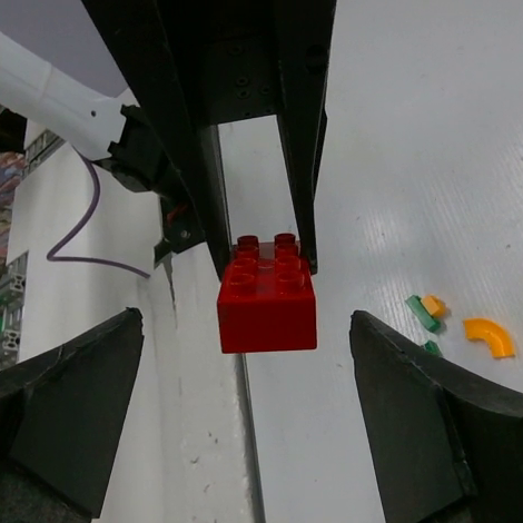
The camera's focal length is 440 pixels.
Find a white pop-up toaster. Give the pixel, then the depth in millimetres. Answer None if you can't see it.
None
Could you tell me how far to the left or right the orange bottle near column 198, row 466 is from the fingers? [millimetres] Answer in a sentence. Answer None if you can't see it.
None
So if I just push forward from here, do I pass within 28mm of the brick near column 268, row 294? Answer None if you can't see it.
yes
